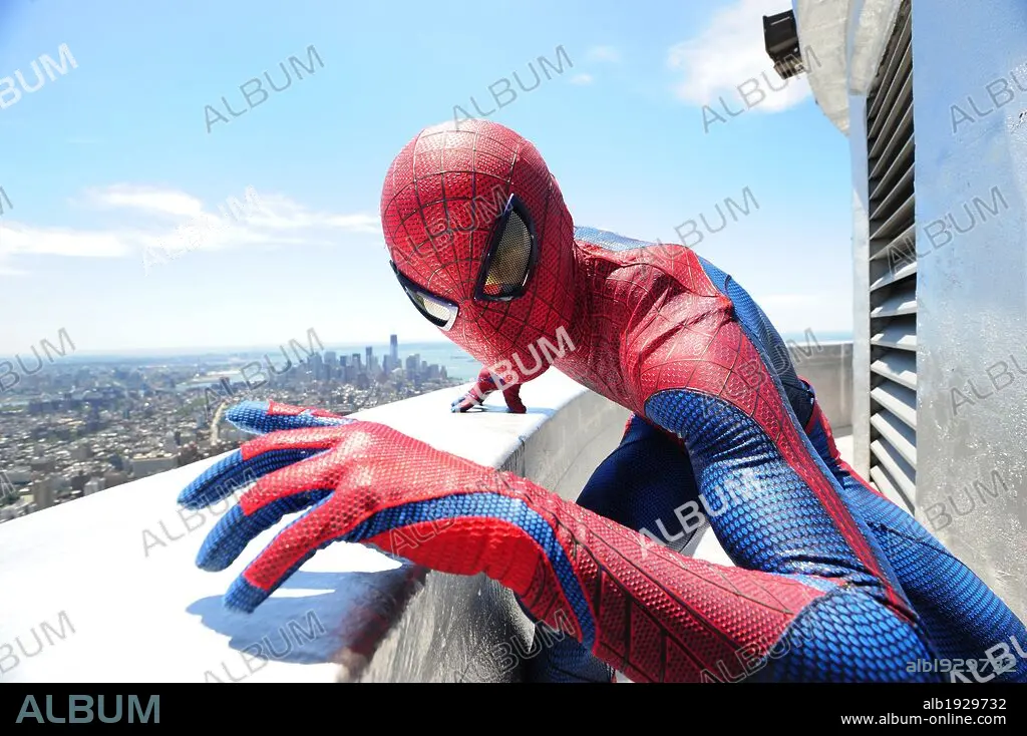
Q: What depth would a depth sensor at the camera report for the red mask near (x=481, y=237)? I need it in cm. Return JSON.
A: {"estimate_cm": 54.1}
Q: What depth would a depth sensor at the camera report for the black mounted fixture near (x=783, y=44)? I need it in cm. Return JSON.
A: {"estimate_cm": 217.4}
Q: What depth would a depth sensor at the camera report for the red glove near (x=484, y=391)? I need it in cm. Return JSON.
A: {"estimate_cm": 112.3}
